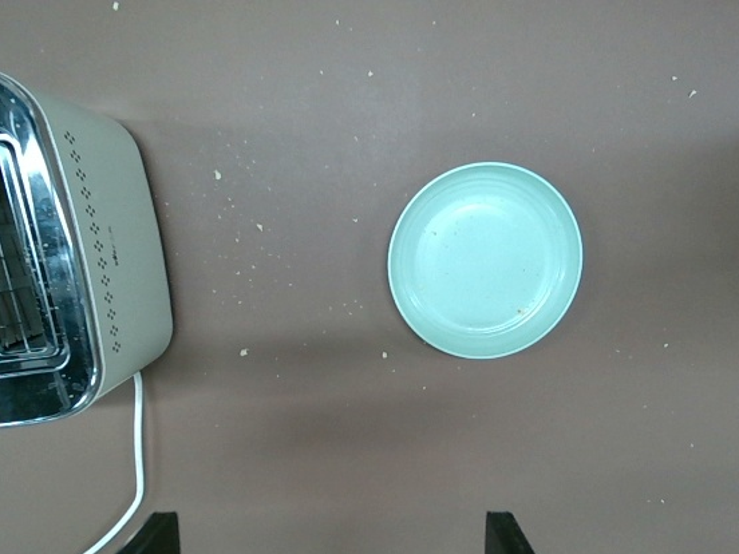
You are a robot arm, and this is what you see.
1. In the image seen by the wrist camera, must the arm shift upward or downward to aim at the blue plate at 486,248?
Up.
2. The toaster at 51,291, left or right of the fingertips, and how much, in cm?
Left: 20.9 cm.
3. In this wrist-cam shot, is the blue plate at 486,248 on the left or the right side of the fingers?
Right.
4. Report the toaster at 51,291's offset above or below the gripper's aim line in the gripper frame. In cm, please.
Up: 7.0 cm.
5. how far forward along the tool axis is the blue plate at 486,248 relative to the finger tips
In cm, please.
38.3 cm.
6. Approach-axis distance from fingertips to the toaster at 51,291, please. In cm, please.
19.9 cm.
